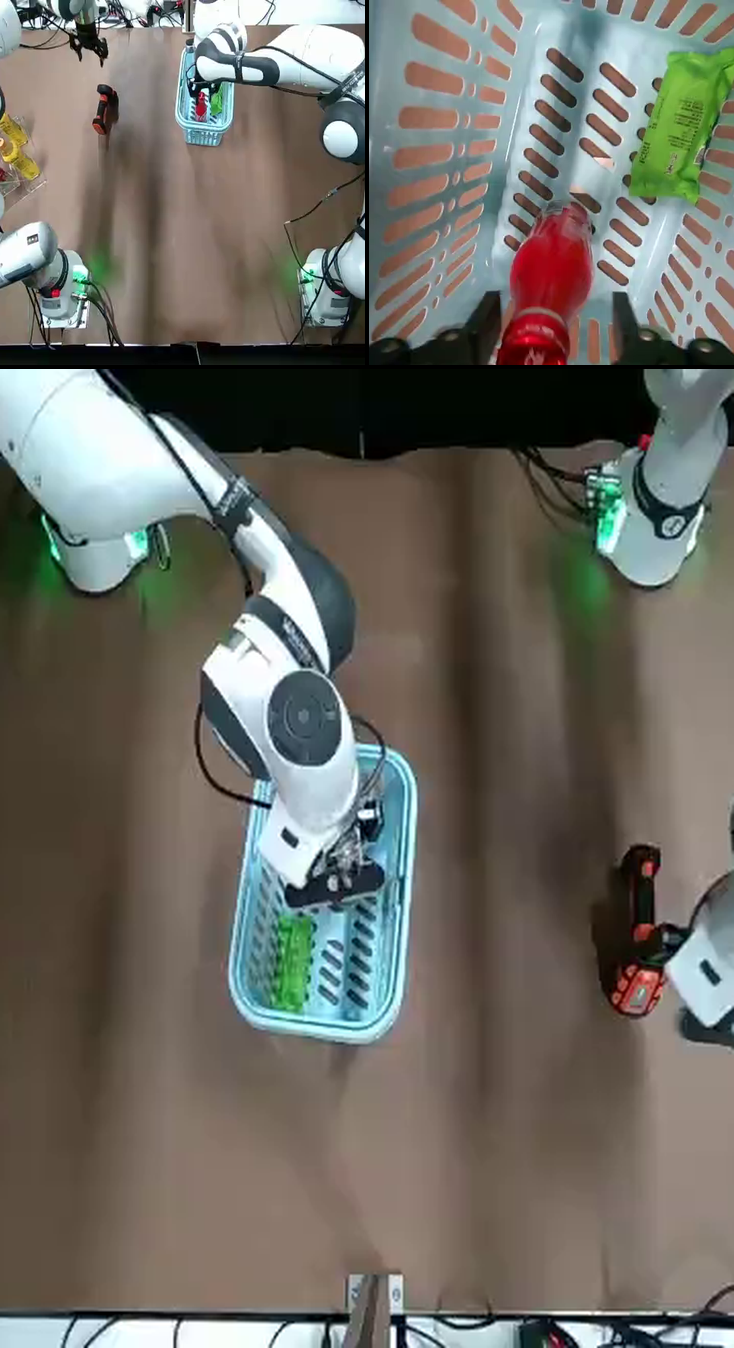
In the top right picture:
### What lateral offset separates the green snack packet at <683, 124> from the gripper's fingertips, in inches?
3.5 in to the right or so.

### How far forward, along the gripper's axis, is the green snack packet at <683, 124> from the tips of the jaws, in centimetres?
Approx. 8.6 cm.

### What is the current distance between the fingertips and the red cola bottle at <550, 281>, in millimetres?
The gap is 12 mm.

